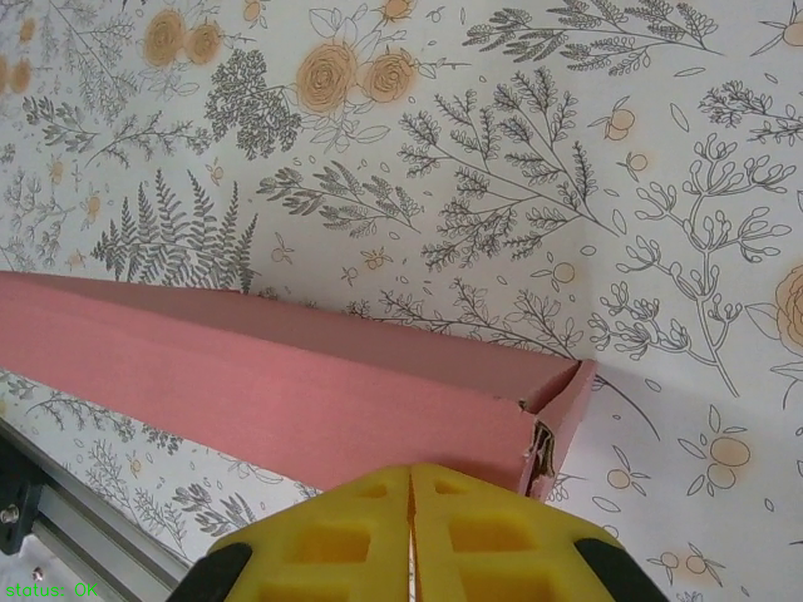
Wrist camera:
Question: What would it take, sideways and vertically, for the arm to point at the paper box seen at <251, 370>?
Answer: 0.039 meters left, 0.005 meters up

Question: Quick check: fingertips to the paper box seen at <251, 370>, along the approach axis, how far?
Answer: 0.033 meters

